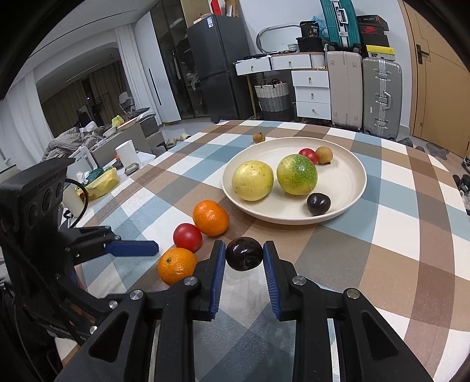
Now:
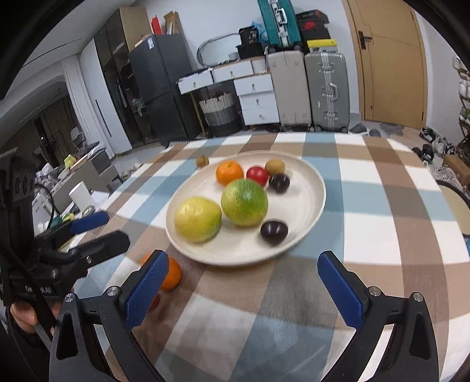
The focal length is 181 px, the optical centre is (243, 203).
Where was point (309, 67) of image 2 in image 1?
[366, 71]
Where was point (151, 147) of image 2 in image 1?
[200, 121]
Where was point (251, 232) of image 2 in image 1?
[297, 201]
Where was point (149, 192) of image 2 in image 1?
[204, 156]
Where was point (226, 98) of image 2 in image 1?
[282, 87]
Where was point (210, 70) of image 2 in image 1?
[269, 56]
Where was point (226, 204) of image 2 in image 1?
[282, 172]
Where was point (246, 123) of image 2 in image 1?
[298, 115]
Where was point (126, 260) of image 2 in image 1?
[174, 209]
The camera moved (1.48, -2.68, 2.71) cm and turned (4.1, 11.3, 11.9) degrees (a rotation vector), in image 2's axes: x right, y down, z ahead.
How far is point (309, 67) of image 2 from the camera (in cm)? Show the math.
In image 1: (366, 71)
Lens distortion: too large to triangulate
Depth by eye ≈ 105.3 cm
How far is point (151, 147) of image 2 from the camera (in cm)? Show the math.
In image 1: (200, 121)
Lens distortion: too large to triangulate
Depth by eye ≈ 237.2 cm
